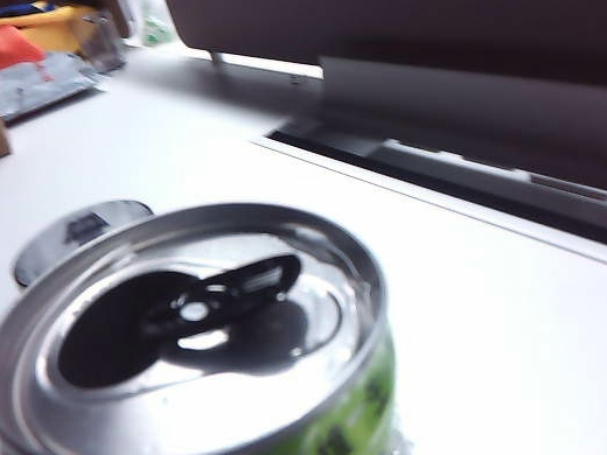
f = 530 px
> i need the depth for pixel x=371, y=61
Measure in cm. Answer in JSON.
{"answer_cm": 53.0}
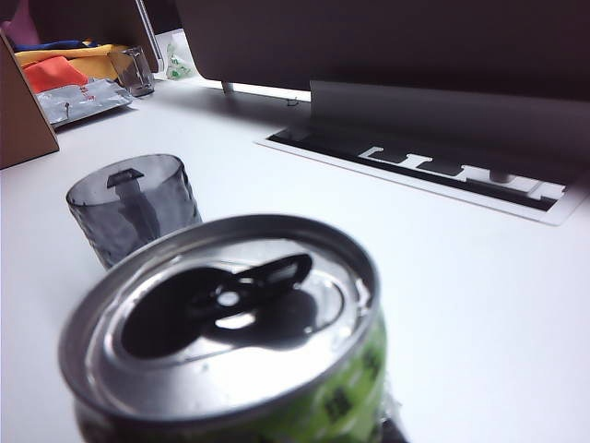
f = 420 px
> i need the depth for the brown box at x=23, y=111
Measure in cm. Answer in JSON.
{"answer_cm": 68.8}
